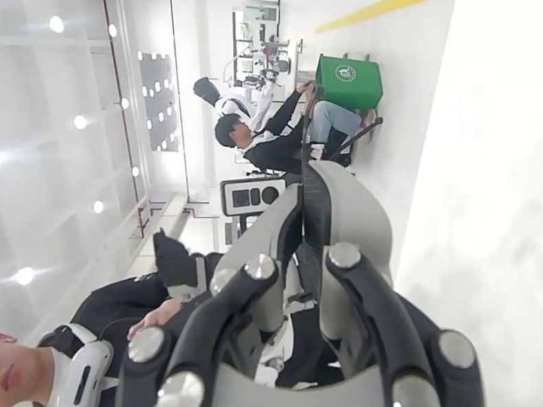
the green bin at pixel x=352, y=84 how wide 48.9 cm
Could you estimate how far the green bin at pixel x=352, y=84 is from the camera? 223.1 cm
